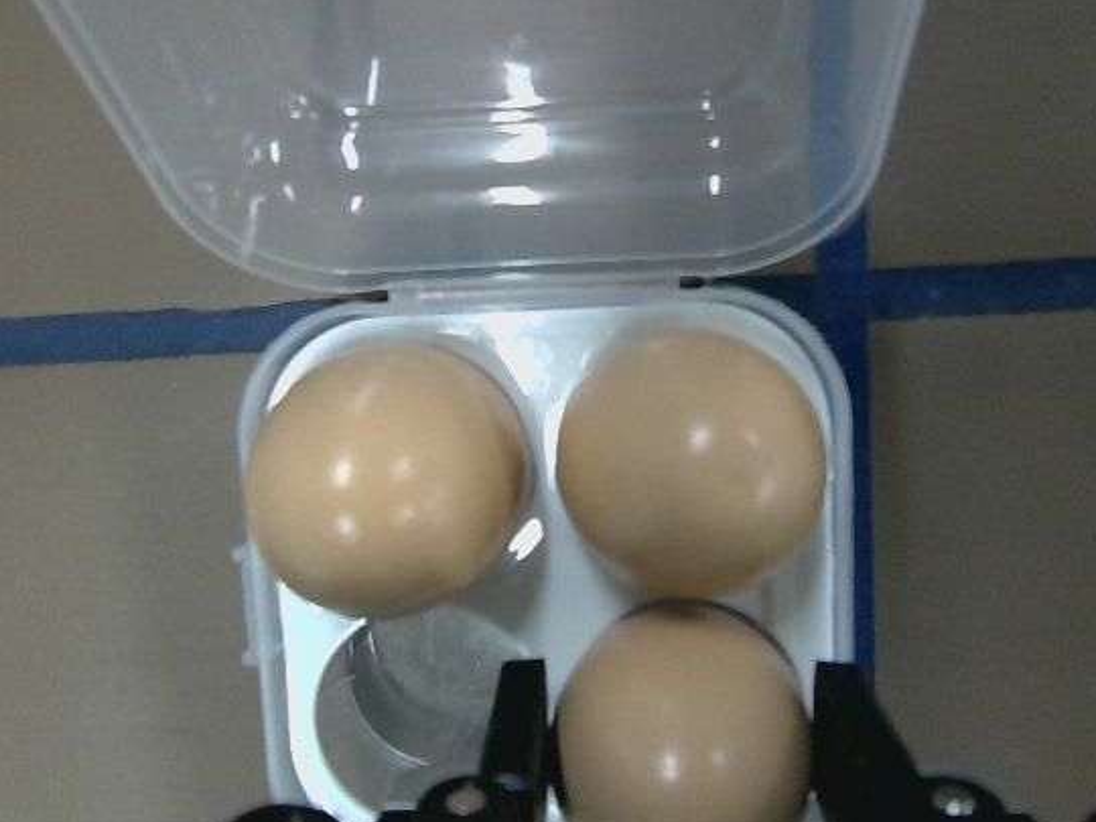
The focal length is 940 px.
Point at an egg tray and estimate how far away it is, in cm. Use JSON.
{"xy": [372, 707], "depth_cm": 18.2}
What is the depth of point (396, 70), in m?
0.180
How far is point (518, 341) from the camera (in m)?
0.164
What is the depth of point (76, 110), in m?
0.184
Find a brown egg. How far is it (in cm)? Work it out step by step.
Position in the image: (386, 461)
Opposite edges: (246, 481), (524, 481)
Span in pixels = 524 - 246 = 278 px
Actual span ~ 4.2 cm
Distance = focal length * actual span / span in pixels = 940 * 4.2 / 278 = 14.2 cm
